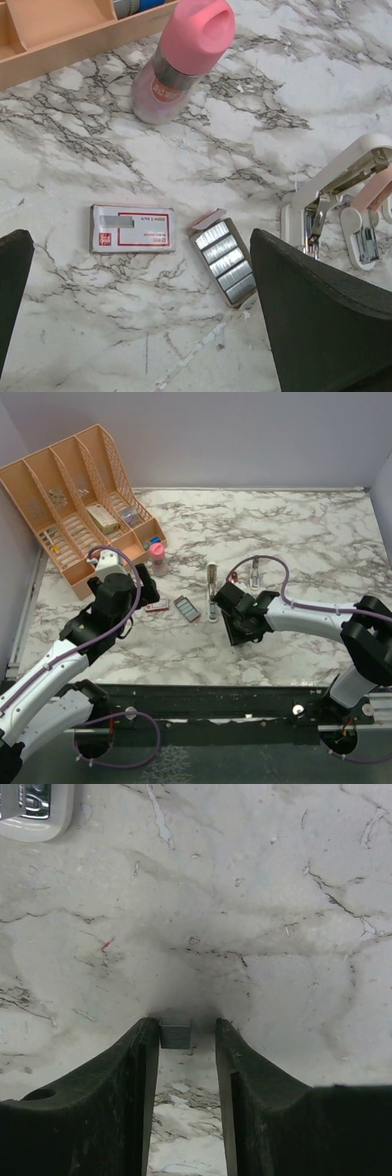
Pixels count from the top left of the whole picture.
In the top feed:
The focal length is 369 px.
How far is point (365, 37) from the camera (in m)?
0.458
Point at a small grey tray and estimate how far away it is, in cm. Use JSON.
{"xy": [225, 259], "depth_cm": 32.7}
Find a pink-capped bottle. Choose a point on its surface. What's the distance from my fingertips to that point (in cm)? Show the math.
Where the fingertips would meet: at (140, 239), depth ≈ 14.9 cm
Pink-capped bottle: at (176, 61), depth ≈ 24.4 cm
Ahead = object depth - fingertip depth = 24.4 - 14.9 = 9.5 cm
Right of the fingertips ≈ 1.9 cm
Down from the fingertips ≈ -10.6 cm
Total distance = sqrt(ahead^2 + right^2 + down^2) = sqrt(9.5^2 + 1.9^2 + (-10.6)^2) = 14.4 cm
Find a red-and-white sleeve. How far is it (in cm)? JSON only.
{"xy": [133, 228], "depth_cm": 29.8}
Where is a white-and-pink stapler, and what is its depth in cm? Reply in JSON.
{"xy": [339, 197], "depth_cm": 32.5}
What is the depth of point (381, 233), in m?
0.400
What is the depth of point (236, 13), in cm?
40.1
